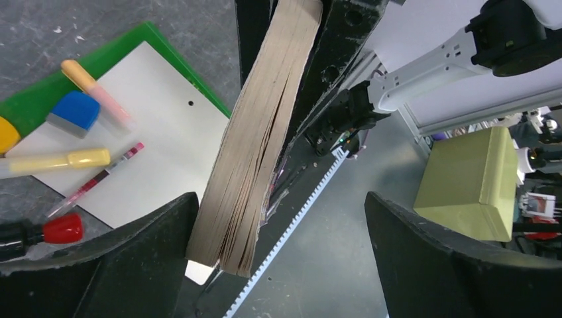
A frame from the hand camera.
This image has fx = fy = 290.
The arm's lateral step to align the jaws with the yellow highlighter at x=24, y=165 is 306 mm left.
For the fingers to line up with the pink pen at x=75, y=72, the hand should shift 270 mm left.
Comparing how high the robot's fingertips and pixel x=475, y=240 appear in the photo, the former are higher.
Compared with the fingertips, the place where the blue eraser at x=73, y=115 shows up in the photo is higher.
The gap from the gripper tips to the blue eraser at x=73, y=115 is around 349 mm.
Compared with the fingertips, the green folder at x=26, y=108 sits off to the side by 325 mm left.
